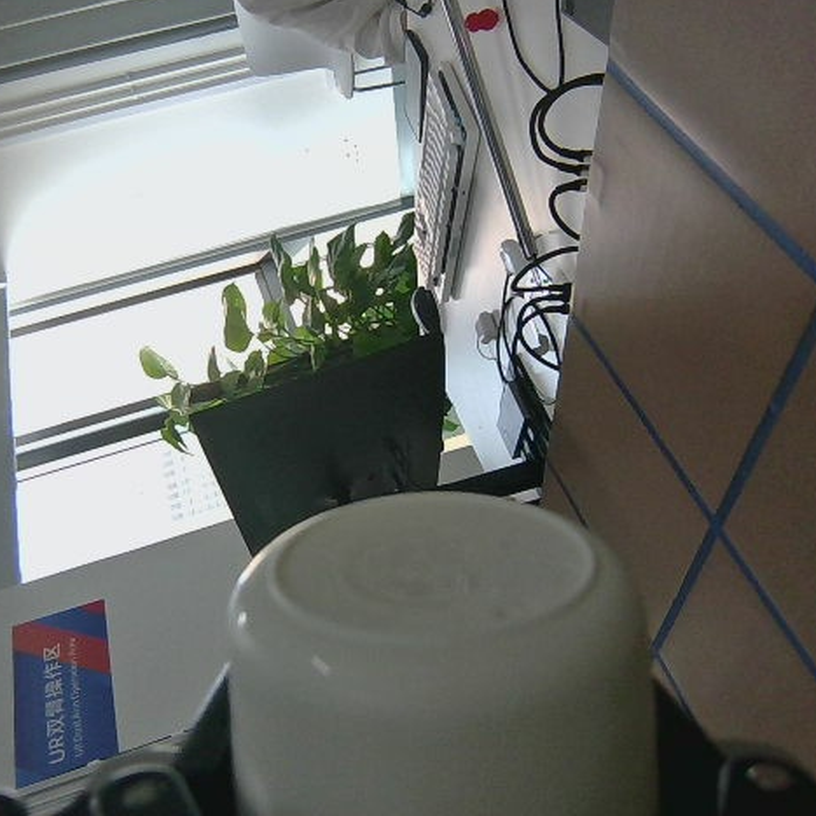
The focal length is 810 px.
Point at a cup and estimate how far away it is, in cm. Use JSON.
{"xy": [439, 649], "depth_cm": 9.8}
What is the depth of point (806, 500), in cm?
48.2
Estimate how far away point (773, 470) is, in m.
0.51
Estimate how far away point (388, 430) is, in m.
1.08
